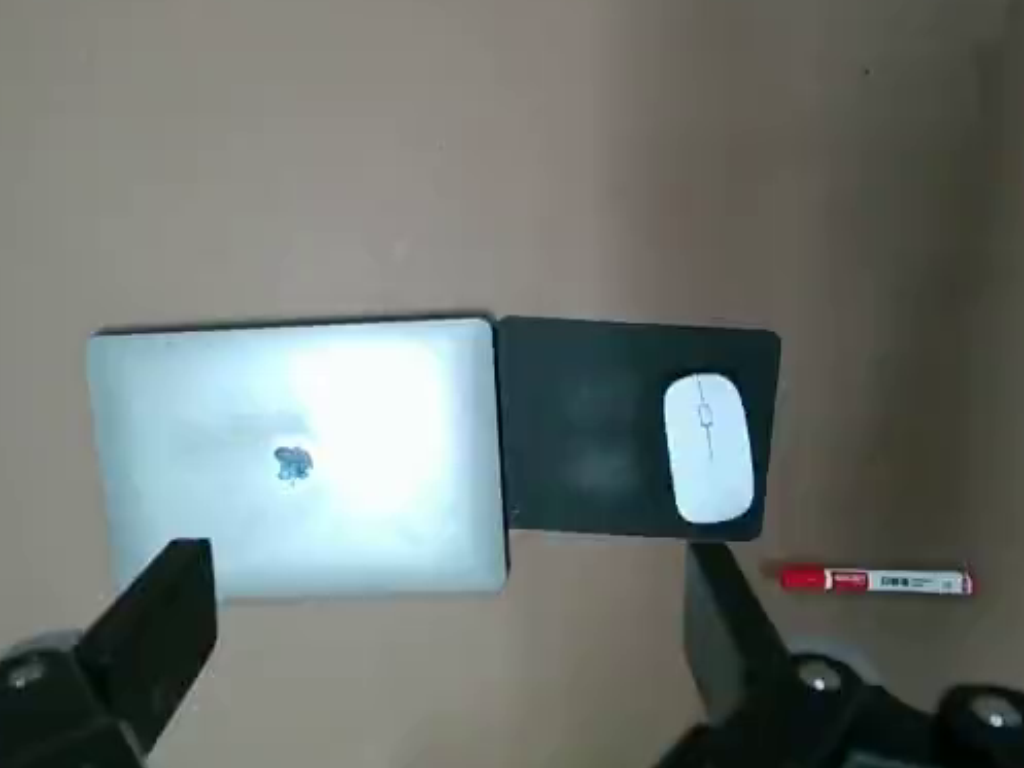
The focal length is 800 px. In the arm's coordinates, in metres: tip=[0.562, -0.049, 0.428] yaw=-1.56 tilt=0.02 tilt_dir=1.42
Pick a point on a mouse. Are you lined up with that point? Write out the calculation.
Mouse: at (707, 443)
Spot straight below the gripper: (507, 289)
Gap right in the image ≈ 0.144 m
Gap up in the image ≈ -0.108 m
Image right, in the arm's axes = (cos(yaw), sin(yaw)) = (cos(-1.56), sin(-1.56)) = (0.011, -1.000)
Image up, in the arm's axes = (-sin(yaw), cos(yaw)) = (1.000, 0.011)
Move = gap right × image right + gap up × image up = 0.144 × (0.011, -1.000) + (-0.108) × (1.000, 0.011) = (-0.106, -0.145) m
Goal = tip + move = (0.562, -0.049) + (-0.106, -0.145) = (0.456, -0.194) m
Length of the move = √((-0.106)² + (-0.145)²) = 0.180 m
Lined up (within 0.02 m)? 0.180 ≥ 0.02, so no
